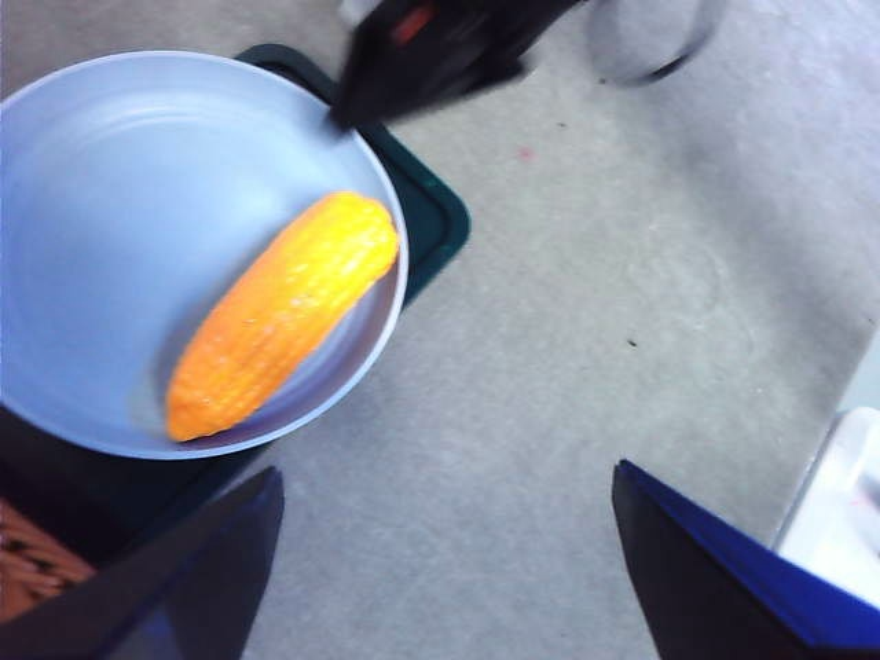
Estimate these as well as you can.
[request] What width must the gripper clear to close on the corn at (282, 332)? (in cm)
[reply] 4.5
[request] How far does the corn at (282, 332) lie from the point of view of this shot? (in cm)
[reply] 26.7
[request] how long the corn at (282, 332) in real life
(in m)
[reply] 0.139
